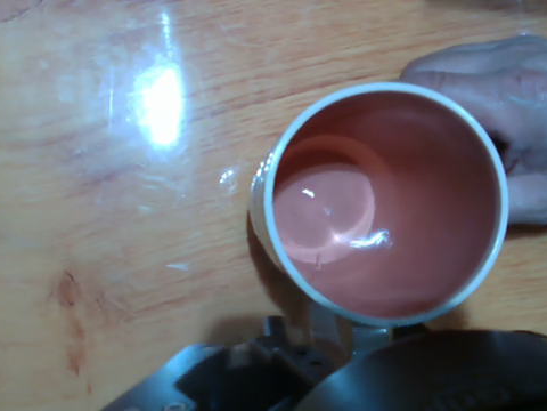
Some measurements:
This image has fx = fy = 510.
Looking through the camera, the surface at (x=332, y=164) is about 0.261 metres away.
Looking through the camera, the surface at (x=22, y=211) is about 0.248 metres away.
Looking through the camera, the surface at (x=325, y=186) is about 0.262 metres away.
